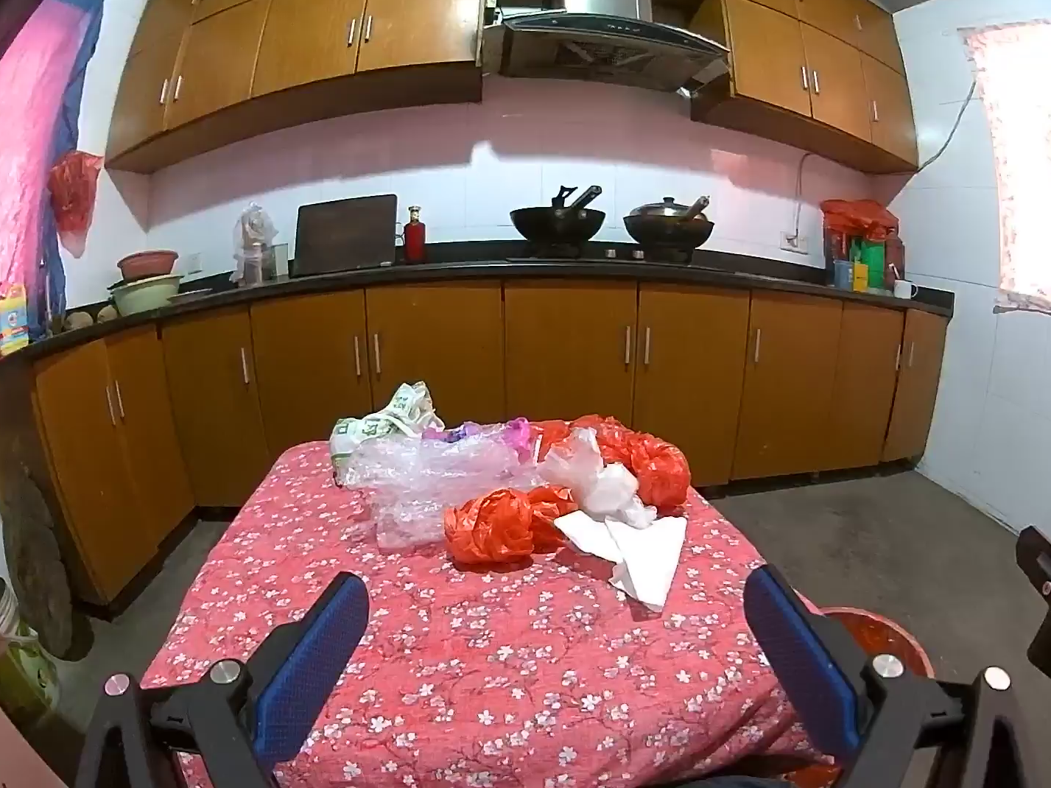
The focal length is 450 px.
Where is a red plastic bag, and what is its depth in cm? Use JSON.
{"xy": [659, 467], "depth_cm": 43.9}
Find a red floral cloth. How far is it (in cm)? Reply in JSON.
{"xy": [515, 697], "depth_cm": 25.2}
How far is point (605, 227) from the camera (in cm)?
165.8
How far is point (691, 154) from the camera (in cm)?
158.5
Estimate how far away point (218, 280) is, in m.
1.437
